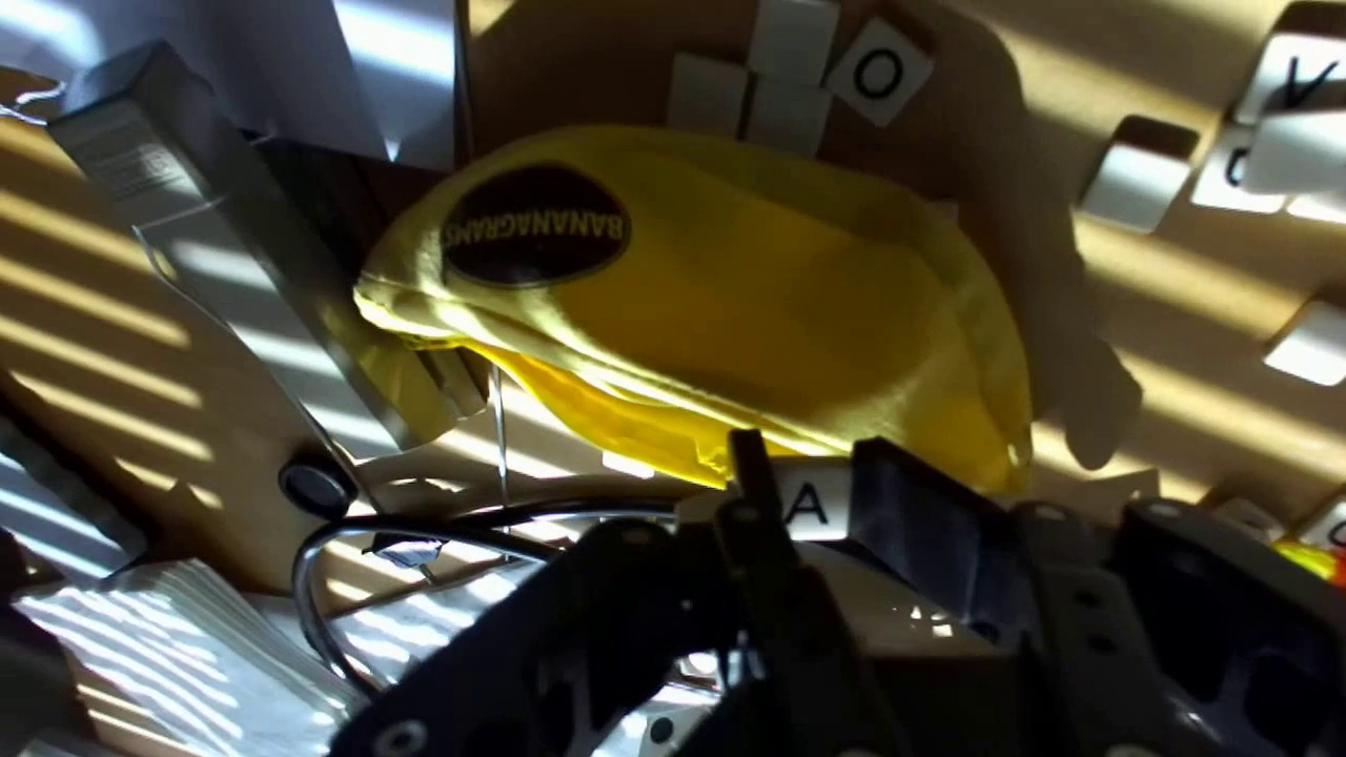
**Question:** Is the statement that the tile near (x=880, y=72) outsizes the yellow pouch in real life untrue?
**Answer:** Yes

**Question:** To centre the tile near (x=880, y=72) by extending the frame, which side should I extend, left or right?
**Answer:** Right

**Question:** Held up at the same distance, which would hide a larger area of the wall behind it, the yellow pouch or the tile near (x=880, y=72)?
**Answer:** The yellow pouch

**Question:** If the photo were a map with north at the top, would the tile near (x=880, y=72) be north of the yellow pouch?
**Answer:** Yes

